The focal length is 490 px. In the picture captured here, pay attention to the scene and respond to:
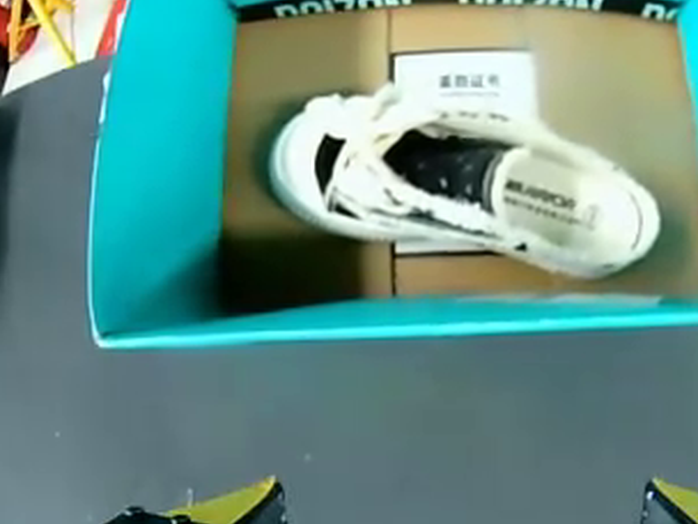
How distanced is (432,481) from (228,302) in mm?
208

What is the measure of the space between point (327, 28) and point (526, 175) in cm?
21.9

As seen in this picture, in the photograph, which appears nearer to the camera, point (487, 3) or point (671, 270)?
point (671, 270)

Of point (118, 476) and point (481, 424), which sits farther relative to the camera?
point (118, 476)

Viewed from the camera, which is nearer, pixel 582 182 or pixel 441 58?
pixel 582 182

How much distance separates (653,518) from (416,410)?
0.255 metres

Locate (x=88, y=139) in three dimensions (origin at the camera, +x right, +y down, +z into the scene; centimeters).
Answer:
(-27.7, -13.1, 44.4)

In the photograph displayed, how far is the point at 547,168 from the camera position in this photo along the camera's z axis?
0.294 meters

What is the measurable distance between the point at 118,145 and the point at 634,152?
1.162ft

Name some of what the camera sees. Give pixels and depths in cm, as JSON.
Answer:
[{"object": "shoe", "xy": [467, 187], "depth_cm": 26.3}]

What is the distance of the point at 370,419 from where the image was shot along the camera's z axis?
34.5cm

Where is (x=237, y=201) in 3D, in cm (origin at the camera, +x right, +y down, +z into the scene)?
(-9.1, -4.9, 38.4)

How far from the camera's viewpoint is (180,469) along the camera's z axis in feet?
1.243

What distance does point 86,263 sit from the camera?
42.5 centimetres

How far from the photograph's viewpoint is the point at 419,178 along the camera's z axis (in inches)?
11.10

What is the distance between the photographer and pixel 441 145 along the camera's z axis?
0.288 meters

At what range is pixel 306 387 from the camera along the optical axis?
1.177 feet

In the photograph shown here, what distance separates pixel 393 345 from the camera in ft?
1.137
